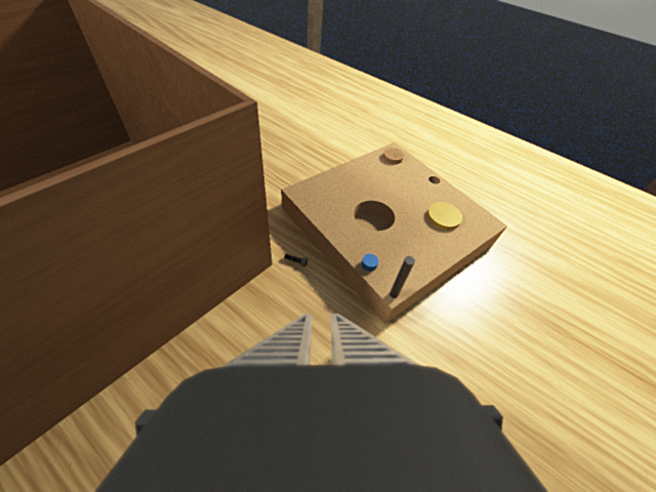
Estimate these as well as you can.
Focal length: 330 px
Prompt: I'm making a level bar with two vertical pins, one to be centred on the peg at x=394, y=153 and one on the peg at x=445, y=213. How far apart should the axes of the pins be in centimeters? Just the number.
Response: 11.0

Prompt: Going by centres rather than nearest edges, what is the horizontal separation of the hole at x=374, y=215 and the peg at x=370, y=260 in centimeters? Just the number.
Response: 6.7

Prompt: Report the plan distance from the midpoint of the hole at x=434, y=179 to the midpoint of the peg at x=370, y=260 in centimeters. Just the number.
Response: 16.0

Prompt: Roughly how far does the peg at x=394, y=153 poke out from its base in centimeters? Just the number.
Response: 0.7

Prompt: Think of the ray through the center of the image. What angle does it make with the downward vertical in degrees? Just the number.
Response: 39

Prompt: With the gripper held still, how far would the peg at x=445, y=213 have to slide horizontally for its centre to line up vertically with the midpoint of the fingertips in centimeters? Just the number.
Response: 22.3

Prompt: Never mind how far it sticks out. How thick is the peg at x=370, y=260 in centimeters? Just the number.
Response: 1.5

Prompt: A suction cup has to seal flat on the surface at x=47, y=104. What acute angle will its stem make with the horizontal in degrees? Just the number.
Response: 0

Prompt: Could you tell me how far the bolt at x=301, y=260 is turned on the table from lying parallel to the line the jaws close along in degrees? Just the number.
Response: 20

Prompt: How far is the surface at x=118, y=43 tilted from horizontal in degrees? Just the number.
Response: 90

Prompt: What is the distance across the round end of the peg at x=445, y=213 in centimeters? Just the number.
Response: 3.6

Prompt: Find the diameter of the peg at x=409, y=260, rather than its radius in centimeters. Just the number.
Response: 0.8

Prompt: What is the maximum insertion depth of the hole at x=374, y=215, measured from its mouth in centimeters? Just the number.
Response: 2.0

